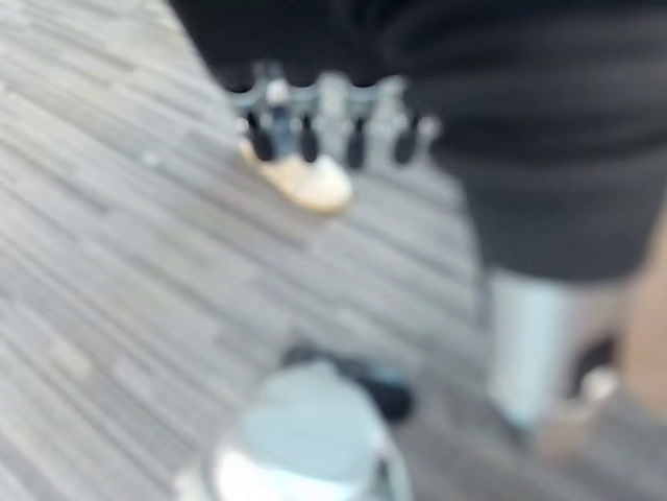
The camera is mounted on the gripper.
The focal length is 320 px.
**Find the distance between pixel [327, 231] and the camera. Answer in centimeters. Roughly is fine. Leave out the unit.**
57

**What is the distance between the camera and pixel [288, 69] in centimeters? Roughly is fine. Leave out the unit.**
9

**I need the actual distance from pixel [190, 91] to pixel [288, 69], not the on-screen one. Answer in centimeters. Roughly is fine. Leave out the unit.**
79

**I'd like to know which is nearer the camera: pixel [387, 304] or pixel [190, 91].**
pixel [387, 304]

